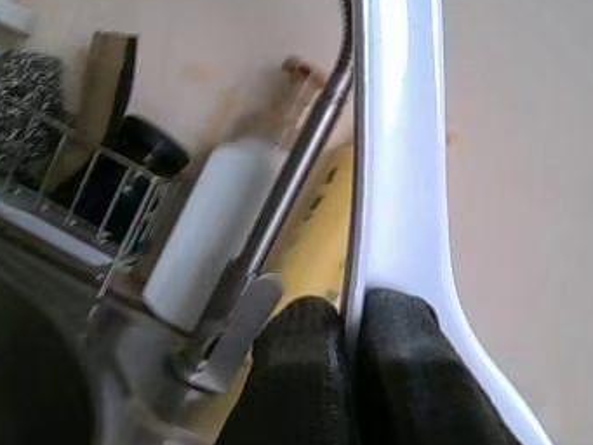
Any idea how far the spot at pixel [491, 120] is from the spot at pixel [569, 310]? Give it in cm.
around 14.8 centimeters
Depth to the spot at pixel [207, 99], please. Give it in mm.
around 509 millimeters
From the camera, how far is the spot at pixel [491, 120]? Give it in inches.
around 19.8 inches
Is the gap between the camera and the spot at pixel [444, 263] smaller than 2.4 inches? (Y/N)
N
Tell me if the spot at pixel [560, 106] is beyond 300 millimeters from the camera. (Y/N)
Y
